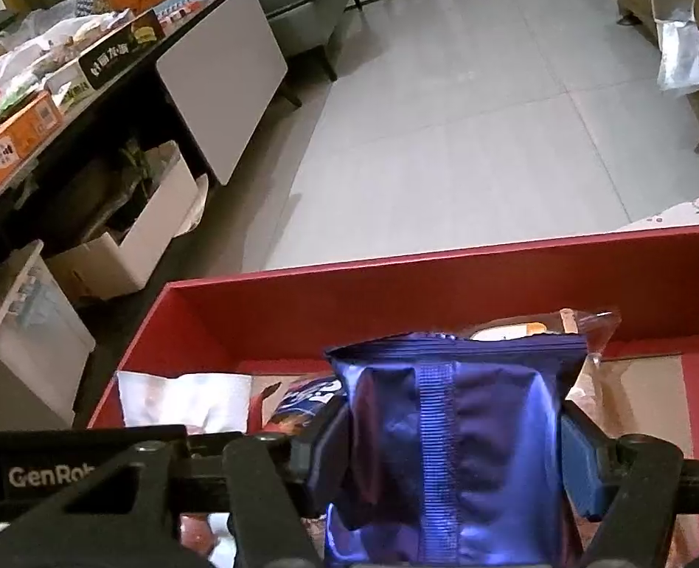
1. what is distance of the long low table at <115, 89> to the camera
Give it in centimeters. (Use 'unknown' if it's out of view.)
Approx. 74.8 cm.
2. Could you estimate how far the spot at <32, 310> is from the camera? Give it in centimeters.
Approx. 59.5 cm.
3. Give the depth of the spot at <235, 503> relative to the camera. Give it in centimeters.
Approx. 7.5 cm.
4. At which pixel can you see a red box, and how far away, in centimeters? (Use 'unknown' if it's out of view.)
<444, 265>, 23.4 cm
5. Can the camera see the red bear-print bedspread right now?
No.
